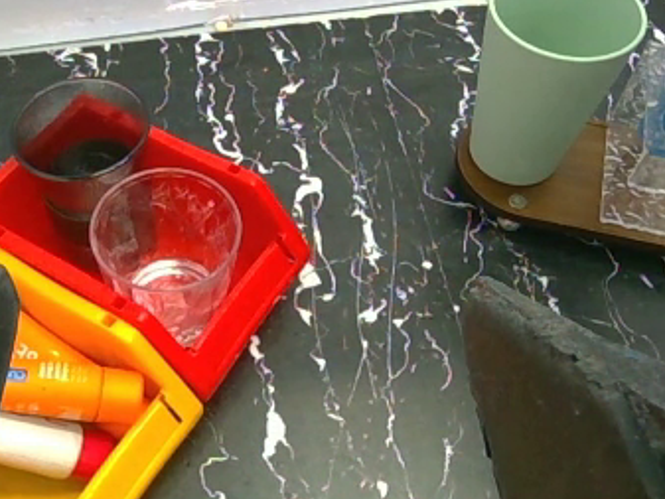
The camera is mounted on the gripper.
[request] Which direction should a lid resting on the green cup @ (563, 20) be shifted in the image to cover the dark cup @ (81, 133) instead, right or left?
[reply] left
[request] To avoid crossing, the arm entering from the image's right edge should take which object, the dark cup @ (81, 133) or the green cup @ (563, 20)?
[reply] the green cup
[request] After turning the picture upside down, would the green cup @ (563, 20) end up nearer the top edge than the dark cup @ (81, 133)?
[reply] no
